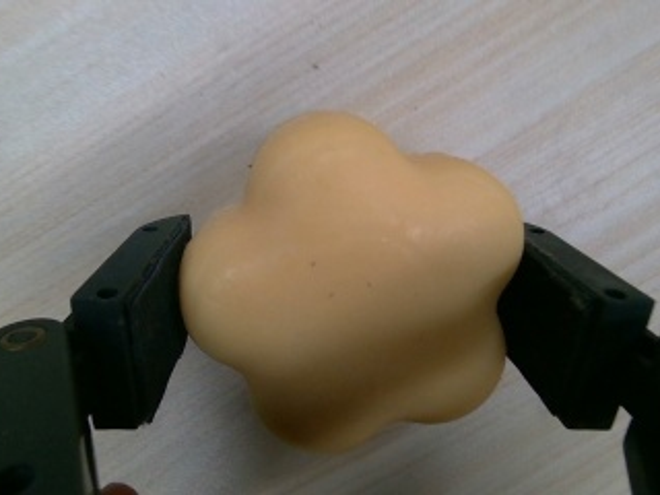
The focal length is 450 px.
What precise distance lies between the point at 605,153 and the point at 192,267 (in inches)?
4.27

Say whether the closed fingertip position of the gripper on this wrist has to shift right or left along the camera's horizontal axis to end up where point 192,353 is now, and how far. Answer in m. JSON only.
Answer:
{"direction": "left", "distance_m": 0.039}

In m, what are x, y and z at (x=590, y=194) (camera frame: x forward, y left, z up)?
(0.120, -0.068, 0.014)

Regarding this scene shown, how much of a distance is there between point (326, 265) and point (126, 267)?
0.034 metres

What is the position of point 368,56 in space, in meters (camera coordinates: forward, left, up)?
(0.110, -0.009, 0.047)

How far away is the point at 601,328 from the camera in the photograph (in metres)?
0.071

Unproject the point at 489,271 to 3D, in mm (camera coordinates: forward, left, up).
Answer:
(81, -28, -4)

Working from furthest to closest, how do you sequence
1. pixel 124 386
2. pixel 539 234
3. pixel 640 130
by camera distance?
1. pixel 640 130
2. pixel 539 234
3. pixel 124 386

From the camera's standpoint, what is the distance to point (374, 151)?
0.254 feet

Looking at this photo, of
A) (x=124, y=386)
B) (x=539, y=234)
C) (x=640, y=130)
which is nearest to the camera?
(x=124, y=386)

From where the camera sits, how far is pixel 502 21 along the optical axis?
11.3 centimetres

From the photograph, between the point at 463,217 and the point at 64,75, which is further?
the point at 64,75

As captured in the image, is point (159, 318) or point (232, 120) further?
point (232, 120)

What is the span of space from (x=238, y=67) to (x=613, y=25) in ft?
0.314

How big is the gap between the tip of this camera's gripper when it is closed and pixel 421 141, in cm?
3.8

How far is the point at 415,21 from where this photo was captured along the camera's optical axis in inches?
4.37

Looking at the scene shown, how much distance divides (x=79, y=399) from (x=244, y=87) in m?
0.078

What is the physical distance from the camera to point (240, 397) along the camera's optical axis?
0.114m

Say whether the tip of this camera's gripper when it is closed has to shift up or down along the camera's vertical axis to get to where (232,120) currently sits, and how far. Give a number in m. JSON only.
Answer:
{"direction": "up", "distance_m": 0.037}

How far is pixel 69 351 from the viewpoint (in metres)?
0.064

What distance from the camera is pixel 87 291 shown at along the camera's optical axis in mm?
67

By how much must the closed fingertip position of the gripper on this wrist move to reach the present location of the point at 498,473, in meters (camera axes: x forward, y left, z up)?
(0.011, -0.041, -0.055)

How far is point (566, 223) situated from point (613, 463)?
6.9cm

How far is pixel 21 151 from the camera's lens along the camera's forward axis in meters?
0.102

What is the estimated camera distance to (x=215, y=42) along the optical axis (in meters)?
0.106

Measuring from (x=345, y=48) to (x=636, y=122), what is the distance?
7.8cm

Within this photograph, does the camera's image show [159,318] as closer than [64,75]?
Yes
